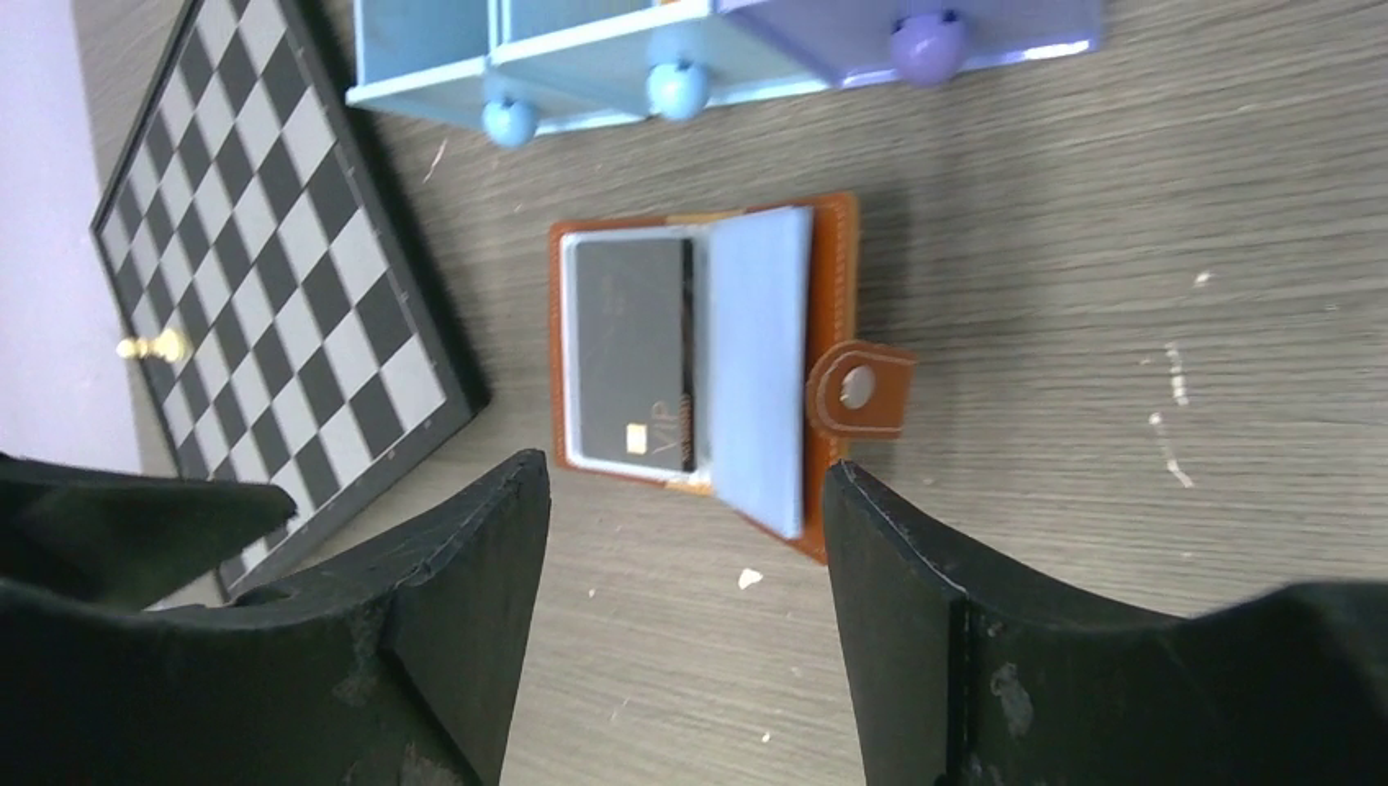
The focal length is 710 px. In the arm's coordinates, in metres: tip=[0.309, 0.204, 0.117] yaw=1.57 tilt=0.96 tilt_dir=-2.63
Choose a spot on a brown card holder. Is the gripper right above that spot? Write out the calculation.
Brown card holder: at (855, 369)
Going straight down, the gripper lands at: (806, 441)
Offset right in the picture ≈ 0.026 m
Offset up in the picture ≈ 0.022 m
Picture right, in the arm's axes = (cos(yaw), sin(yaw)) = (cos(1.57), sin(1.57)) = (0.001, 1.000)
Picture up, in the arm's axes = (-sin(yaw), cos(yaw)) = (-1.000, 0.001)
Move = offset right × picture right + offset up × picture up = 0.026 × (0.001, 1.000) + 0.022 × (-1.000, 0.001) = (-0.022, 0.026) m
Goal = tip + move = (0.309, 0.204) + (-0.022, 0.026) = (0.287, 0.230) m
Distance to move = √((-0.022)² + 0.026²) = 0.034 m
Lined up (within 0.02 m)? 0.034 ≥ 0.02, so no
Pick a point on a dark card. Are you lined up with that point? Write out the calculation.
Dark card: at (634, 274)
Going straight down, the gripper lands at: (806, 441)
Offset right in the picture ≈ -0.085 m
Offset up in the picture ≈ 0.051 m
Picture right, in the arm's axes = (cos(yaw), sin(yaw)) = (cos(1.57), sin(1.57)) = (0.001, 1.000)
Picture up, in the arm's axes = (-sin(yaw), cos(yaw)) = (-1.000, 0.001)
Move = offset right × picture right + offset up × picture up = -0.085 × (0.001, 1.000) + 0.051 × (-1.000, 0.001) = (-0.051, -0.085) m
Goal = tip + move = (0.309, 0.204) + (-0.051, -0.085) = (0.258, 0.119) m
Distance to move = √((-0.051)² + (-0.085)²) = 0.099 m
Lined up (within 0.02 m)? 0.099 ≥ 0.02, so no
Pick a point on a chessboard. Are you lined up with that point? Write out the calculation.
Chessboard: at (262, 257)
Going straight down, the gripper lands at: (806, 441)
Offset right in the picture ≈ -0.341 m
Offset up in the picture ≈ 0.071 m
Picture right, in the arm's axes = (cos(yaw), sin(yaw)) = (cos(1.57), sin(1.57)) = (0.001, 1.000)
Picture up, in the arm's axes = (-sin(yaw), cos(yaw)) = (-1.000, 0.001)
Move = offset right × picture right + offset up × picture up = -0.341 × (0.001, 1.000) + 0.071 × (-1.000, 0.001) = (-0.071, -0.341) m
Goal = tip + move = (0.309, 0.204) + (-0.071, -0.341) = (0.238, -0.137) m
Distance to move = √((-0.071)² + (-0.341)²) = 0.348 m
Lined up (within 0.02 m)? 0.348 ≥ 0.02, so no
